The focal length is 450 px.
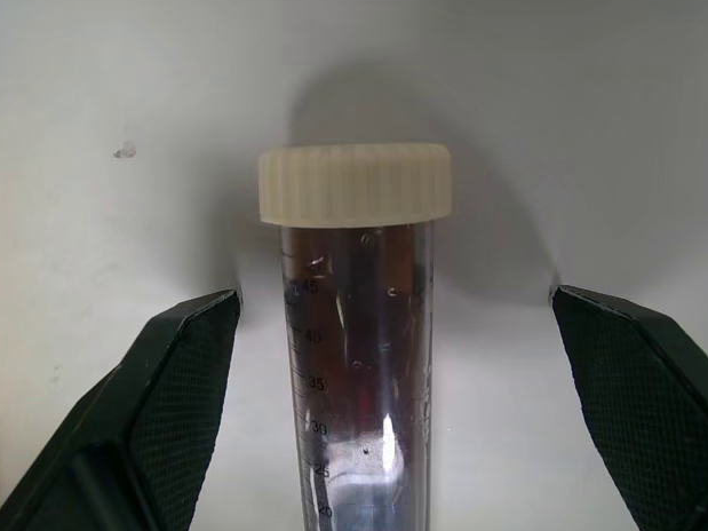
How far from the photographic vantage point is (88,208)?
100mm

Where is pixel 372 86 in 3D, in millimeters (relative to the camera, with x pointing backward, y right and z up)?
(-91, 4, 36)

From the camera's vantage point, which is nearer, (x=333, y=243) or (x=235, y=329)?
(x=333, y=243)

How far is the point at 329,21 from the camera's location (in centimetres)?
8.8

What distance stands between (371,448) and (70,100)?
0.095 meters

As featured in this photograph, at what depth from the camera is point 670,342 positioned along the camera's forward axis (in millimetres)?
67

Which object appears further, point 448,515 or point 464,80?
point 448,515

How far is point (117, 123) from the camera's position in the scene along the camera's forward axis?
3.74 inches

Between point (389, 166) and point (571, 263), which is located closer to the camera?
point (389, 166)

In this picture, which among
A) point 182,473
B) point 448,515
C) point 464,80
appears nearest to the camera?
point 182,473

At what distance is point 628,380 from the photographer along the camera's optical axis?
7.2 centimetres

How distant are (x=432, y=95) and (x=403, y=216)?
0.109ft

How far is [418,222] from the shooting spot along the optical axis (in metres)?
0.075

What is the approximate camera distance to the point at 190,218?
10.0cm

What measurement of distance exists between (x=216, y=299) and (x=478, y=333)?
0.195 feet

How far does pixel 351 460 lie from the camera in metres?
0.088

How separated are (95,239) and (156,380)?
0.185ft

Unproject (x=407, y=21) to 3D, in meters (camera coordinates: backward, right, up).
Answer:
(-0.088, 0.010, 0.048)

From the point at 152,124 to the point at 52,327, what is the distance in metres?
0.056

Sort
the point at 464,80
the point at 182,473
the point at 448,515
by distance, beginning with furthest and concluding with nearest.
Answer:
the point at 448,515 → the point at 464,80 → the point at 182,473

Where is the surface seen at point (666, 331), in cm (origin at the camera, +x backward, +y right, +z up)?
(-6.9, 4.8, -1.0)

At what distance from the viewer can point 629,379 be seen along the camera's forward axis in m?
0.072

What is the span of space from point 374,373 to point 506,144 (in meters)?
0.055
